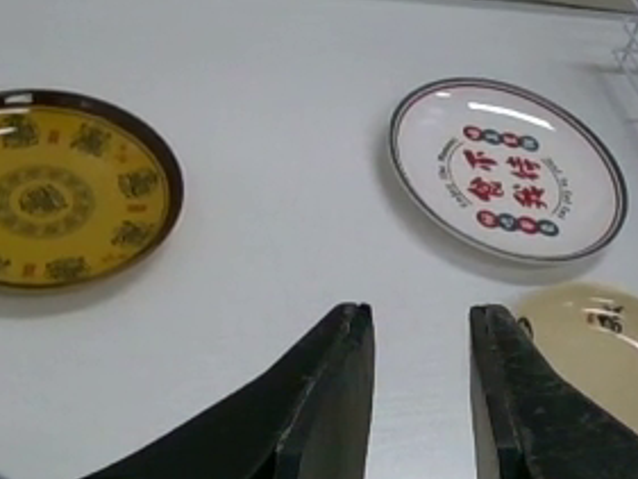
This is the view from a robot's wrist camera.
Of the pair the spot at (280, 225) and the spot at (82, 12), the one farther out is the spot at (82, 12).
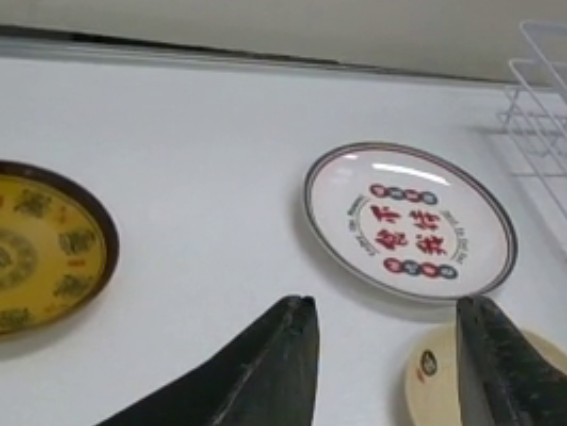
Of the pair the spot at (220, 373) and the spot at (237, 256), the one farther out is the spot at (237, 256).
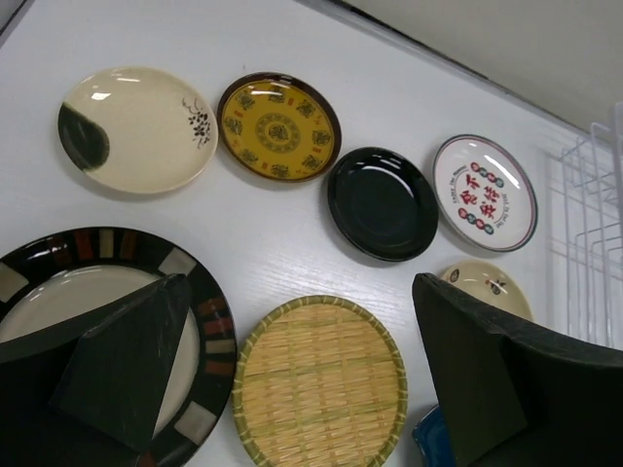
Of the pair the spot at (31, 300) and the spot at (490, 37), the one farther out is the spot at (490, 37).
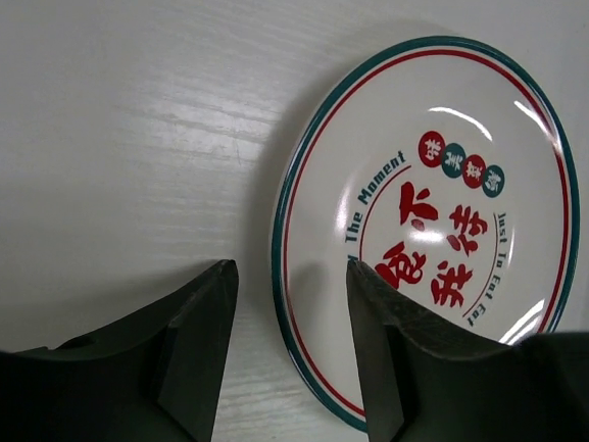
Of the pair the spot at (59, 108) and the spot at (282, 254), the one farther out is the spot at (282, 254).
